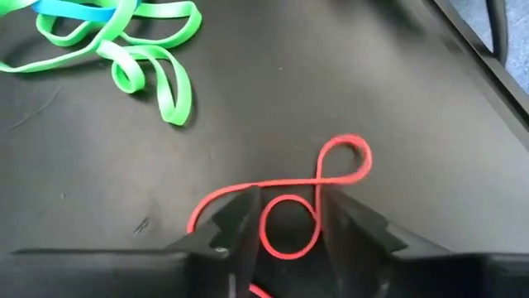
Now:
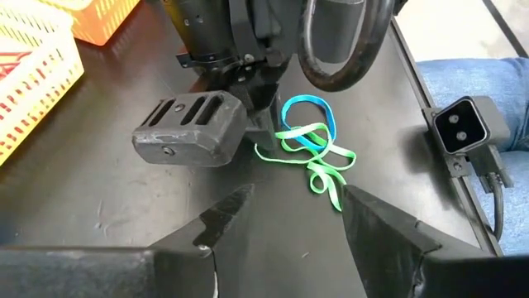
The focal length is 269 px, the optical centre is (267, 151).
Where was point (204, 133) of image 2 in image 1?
out of view
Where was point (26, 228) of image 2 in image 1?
out of view
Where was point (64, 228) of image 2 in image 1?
out of view
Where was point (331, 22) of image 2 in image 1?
out of view
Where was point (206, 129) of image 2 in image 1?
out of view
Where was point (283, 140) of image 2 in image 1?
[44, 21]
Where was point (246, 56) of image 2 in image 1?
out of view
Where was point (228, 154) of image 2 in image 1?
moved
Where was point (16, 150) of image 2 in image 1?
out of view
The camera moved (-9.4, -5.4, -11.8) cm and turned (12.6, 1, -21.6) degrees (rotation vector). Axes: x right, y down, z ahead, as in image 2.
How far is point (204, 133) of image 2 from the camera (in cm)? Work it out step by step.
Same point in image 1: out of view, so can't triangulate
Depth ≈ 11.5 cm
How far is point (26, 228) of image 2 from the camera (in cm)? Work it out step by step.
Same point in image 1: out of view, so can't triangulate
Depth ≈ 19.3 cm
